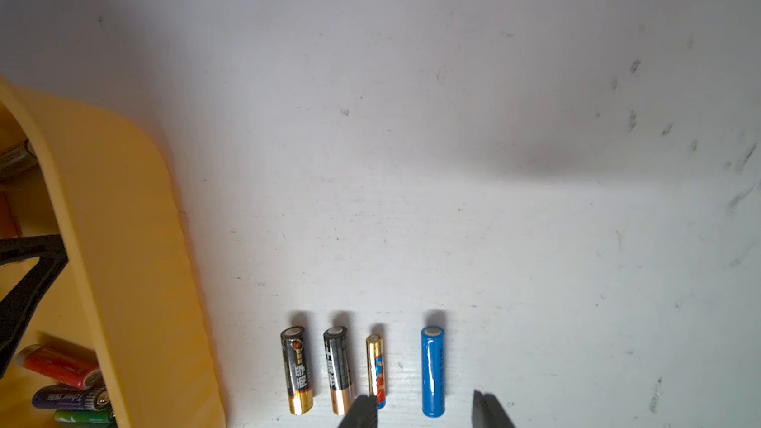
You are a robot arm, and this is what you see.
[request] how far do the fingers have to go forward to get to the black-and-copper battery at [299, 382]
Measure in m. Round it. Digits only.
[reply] 0.06
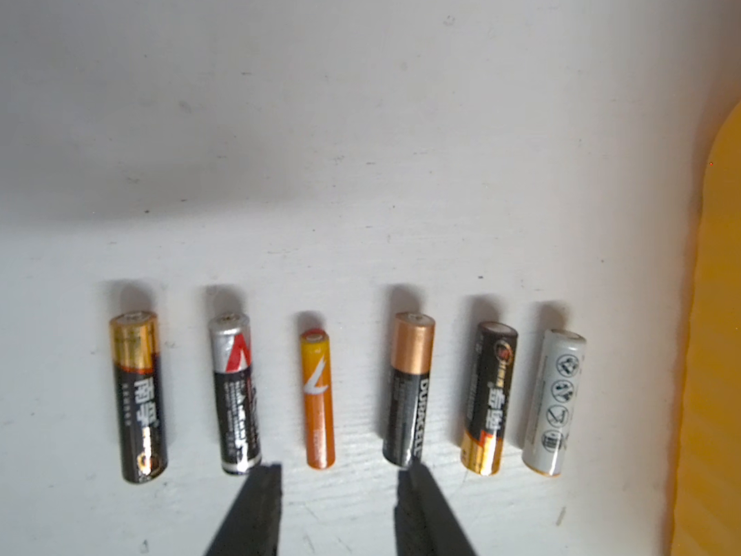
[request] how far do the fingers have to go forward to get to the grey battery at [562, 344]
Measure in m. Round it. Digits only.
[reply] 0.07
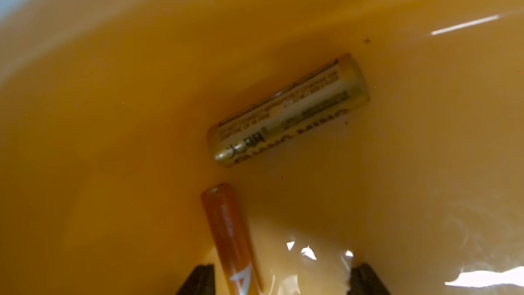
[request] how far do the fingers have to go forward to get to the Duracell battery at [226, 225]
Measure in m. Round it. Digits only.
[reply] 0.01
